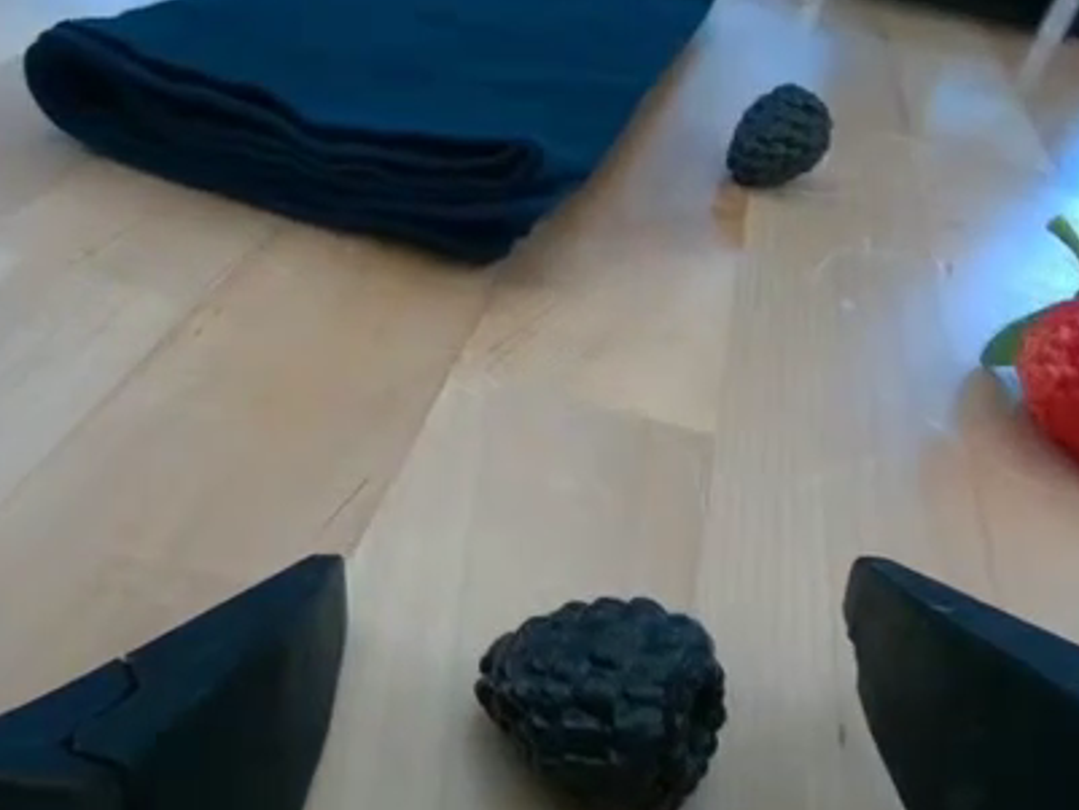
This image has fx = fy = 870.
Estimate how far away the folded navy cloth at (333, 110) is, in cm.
19.4
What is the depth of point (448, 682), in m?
0.11
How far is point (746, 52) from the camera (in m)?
0.30
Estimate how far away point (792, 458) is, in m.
0.15
